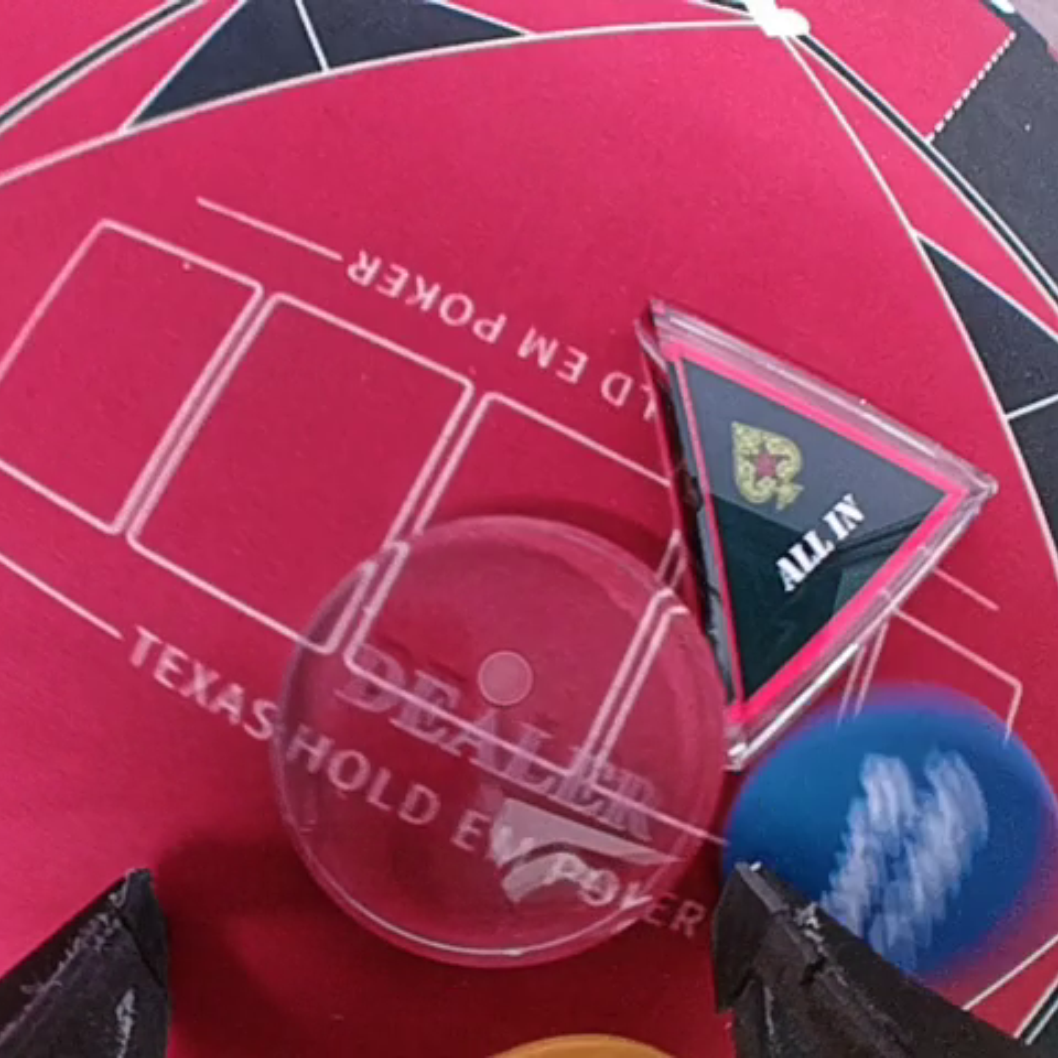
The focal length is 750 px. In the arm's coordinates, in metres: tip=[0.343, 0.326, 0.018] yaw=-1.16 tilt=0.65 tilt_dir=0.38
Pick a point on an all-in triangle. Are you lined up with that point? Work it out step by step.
All-in triangle: at (827, 505)
Spot straight below the gripper: (445, 918)
Offset right in the image ≈ 0.059 m
Offset up in the image ≈ 0.057 m
Image right, in the arm's axes = (cos(yaw), sin(yaw)) = (cos(-1.16), sin(-1.16)) = (0.399, -0.917)
Image up, in the arm's axes = (-sin(yaw), cos(yaw)) = (0.917, 0.399)
Move = offset right * image right + offset up * image up = 0.059 * (0.399, -0.917) + 0.057 * (0.917, 0.399) = (0.076, -0.031) m
Goal = tip + move = (0.343, 0.326) + (0.076, -0.031) = (0.419, 0.295) m
Distance to move = sqrt(0.076^2 + (-0.031)^2) = 0.082 m
Lined up (within 0.02 m)? 0.082 >= 0.02, so no
